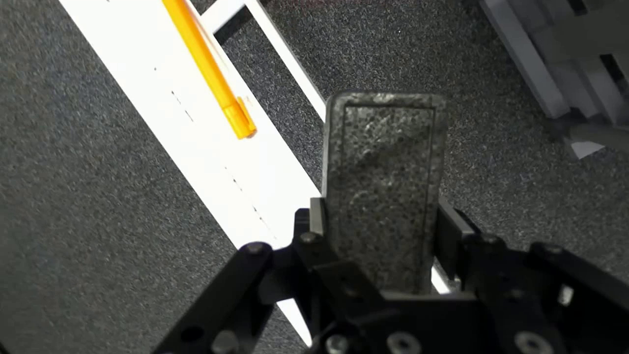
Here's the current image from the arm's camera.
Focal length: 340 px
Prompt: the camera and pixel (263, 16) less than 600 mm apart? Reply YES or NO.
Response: NO

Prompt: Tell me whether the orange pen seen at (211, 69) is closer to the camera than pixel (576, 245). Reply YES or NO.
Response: YES

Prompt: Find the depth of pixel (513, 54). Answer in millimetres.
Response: 844

